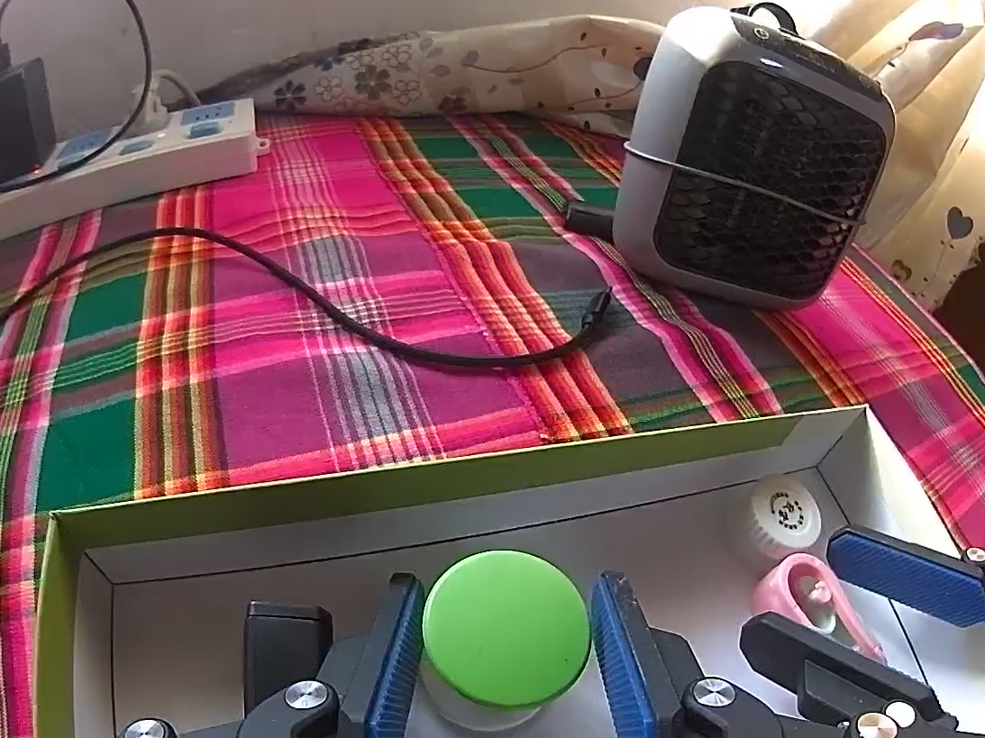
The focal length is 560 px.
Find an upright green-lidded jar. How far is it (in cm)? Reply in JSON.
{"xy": [505, 627], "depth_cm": 10.1}
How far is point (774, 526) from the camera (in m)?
0.145
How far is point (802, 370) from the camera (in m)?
0.231
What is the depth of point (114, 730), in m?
0.094
